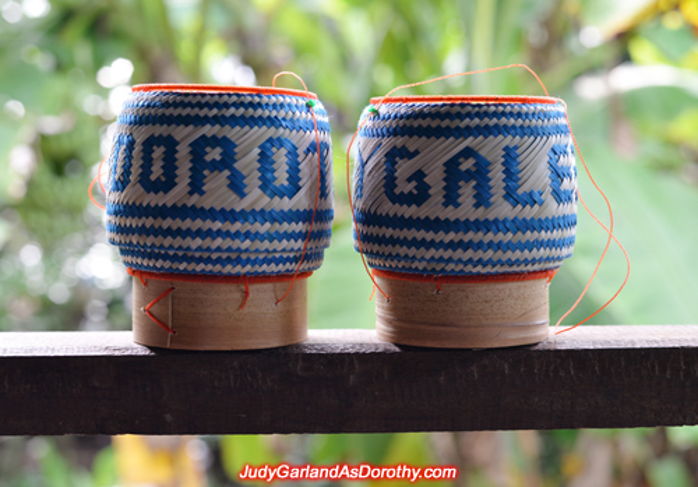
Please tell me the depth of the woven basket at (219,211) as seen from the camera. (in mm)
458mm.
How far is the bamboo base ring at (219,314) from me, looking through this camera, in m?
0.478m.
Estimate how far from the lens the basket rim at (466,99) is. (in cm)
47.1cm.
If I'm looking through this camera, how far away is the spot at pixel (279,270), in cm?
47.5cm.
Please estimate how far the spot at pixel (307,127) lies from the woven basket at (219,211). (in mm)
55mm.
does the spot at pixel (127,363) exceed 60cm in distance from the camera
No.
